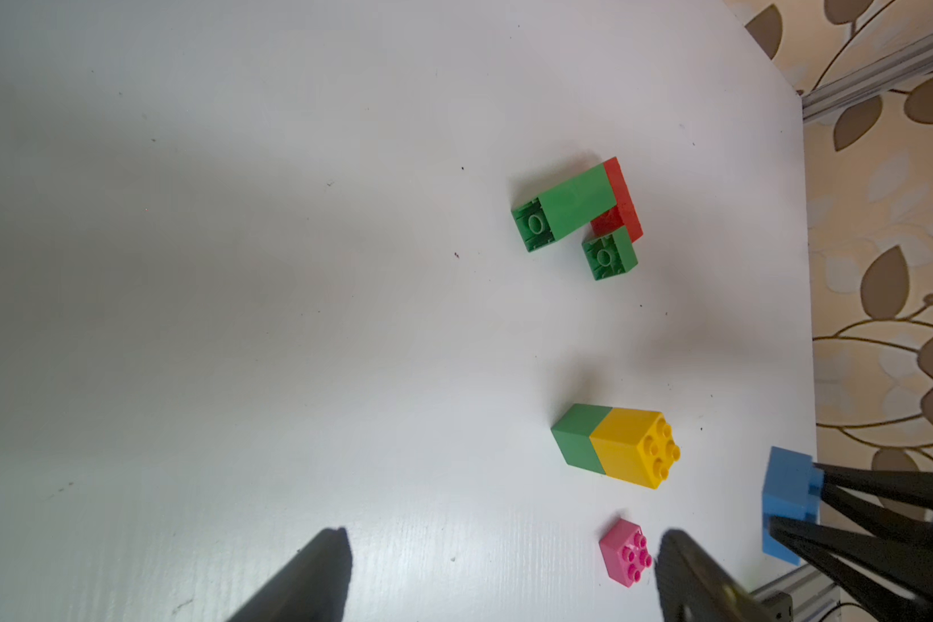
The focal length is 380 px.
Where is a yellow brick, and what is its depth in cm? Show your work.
Position in the image: (636, 447)
Opposite edges: (592, 432), (679, 457)
Size in pixels = √((679 − 592)² + (457 − 432)²) = 91 px
Physical size ≈ 5.5 cm
Distance from the camera = focal length × physical size ÷ size in pixels = 380 × 5.5 ÷ 91 = 23.0 cm
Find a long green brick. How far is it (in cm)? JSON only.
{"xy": [564, 208], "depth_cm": 26.2}
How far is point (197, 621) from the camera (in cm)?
16.1
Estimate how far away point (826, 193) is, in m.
0.673
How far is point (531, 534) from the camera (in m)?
0.263
